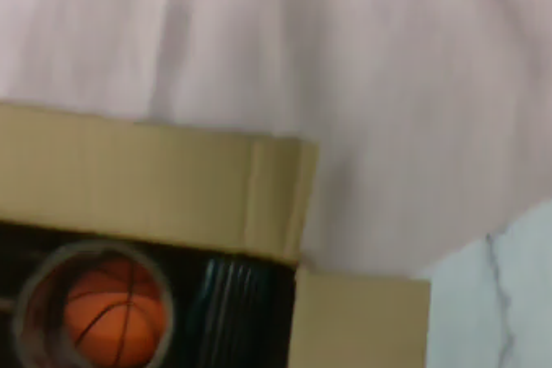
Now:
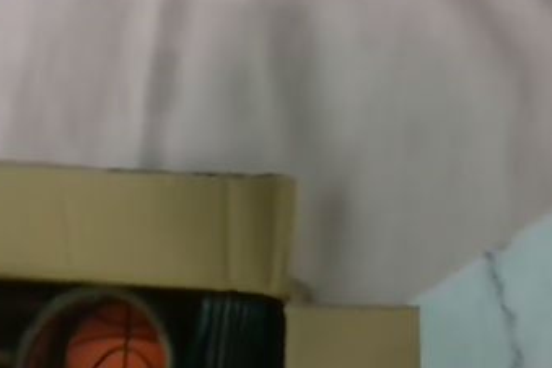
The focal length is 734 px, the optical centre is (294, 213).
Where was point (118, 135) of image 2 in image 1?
[127, 90]
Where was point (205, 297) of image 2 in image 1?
[211, 258]
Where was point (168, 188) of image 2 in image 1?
[192, 145]
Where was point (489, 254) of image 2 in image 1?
[489, 236]
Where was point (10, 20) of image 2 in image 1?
out of view
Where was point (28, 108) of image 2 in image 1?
[38, 55]
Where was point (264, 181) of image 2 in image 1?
[289, 145]
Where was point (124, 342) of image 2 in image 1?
[127, 297]
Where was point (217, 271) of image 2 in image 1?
[233, 232]
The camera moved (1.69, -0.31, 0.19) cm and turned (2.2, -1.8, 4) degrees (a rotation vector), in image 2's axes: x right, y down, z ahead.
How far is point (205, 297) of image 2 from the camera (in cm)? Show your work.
In image 1: (211, 258)
Lens distortion: small
Without the rotation = (211, 258) rotated by (-2.2, 1.8, -4) degrees = (238, 291)
Disparity in x = 238 - 205 = 33 px
Pixels from centre = 238 - 294 = -56 px
Depth = (focal length * move right - pixels from centre * move ahead) / disparity = (734 * 1.69 - (-56) * 0.19) / 33 = (1240.46 - (-10.64)) / 33 = 1251.1 / 33 = 37.9 cm
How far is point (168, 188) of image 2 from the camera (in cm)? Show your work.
In image 1: (192, 145)
Lens distortion: small
Without the rotation = (192, 145) rotated by (-2.2, 1.8, -4) degrees = (212, 180)
Disparity in x = 212 - 168 = 44 px
Pixels from centre = 212 - 294 = -82 px
Depth = (focal length * move right - pixels from centre * move ahead) / disparity = (734 * 1.69 - (-82) * 0.19) / 44 = (1240.46 - (-15.58)) / 44 = 1256.04 / 44 = 28.5 cm
